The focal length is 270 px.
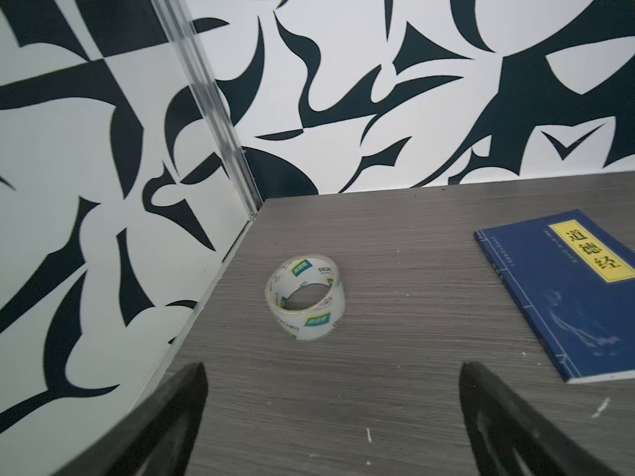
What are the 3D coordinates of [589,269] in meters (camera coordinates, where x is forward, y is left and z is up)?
(0.275, -0.295, -0.032)

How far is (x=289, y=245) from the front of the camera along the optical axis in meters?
0.449

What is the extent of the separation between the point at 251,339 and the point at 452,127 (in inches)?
17.43

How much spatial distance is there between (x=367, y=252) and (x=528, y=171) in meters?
0.336

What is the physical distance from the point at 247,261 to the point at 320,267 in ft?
0.496

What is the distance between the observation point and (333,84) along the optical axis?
44.3cm

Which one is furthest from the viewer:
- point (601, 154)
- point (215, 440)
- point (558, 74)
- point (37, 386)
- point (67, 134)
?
point (601, 154)

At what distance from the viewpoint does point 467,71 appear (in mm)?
390

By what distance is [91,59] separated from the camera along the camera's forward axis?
326mm

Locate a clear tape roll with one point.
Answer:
(306, 296)

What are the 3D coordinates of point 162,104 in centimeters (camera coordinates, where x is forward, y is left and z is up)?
(41.8, 24.0, 19.5)

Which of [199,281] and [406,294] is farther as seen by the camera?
[199,281]

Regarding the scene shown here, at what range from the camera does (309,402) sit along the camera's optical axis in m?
0.266

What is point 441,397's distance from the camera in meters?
0.240

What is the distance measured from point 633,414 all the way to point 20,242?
0.550 metres

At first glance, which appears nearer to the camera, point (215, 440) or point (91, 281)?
point (215, 440)

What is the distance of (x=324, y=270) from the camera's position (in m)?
0.346

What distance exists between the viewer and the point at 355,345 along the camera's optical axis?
0.296m
